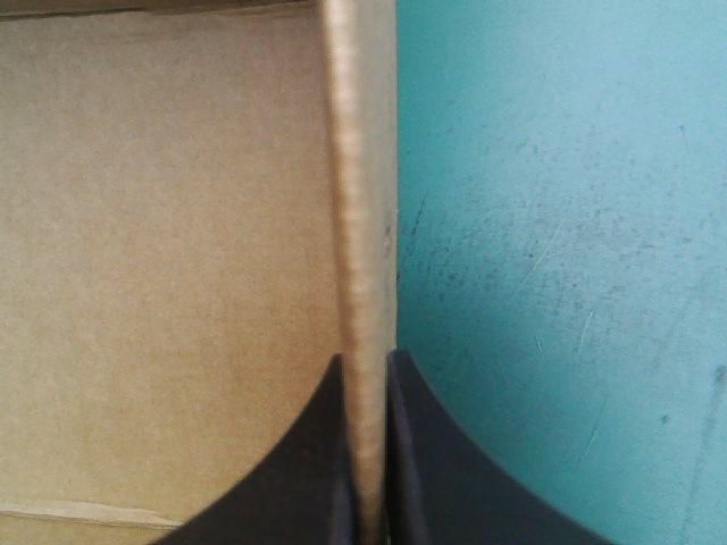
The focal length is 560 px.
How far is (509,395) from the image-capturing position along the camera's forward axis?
1.136ft

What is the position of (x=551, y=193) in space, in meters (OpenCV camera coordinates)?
(0.122, -0.034, 0.363)

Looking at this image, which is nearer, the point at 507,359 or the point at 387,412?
the point at 387,412

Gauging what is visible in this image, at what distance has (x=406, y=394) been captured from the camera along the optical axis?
9.7 cm

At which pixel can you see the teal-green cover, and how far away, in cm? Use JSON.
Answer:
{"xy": [569, 227], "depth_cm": 35.5}

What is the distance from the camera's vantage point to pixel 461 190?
1.261 ft

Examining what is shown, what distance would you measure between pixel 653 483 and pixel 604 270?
12.0cm

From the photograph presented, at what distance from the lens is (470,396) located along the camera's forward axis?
35.4 centimetres

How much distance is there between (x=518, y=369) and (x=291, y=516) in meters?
0.306

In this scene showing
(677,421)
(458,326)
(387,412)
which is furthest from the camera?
(458,326)

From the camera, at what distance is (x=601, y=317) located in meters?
0.338

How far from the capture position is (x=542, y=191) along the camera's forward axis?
0.366 meters

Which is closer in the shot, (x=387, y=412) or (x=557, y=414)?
(x=387, y=412)

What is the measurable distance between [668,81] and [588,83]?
4.6 centimetres

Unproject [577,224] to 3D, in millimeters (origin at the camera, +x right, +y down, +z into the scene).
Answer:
(135, -14, 354)

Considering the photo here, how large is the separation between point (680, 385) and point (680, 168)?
128mm

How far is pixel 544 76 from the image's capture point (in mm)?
381

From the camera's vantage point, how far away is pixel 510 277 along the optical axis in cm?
36.1
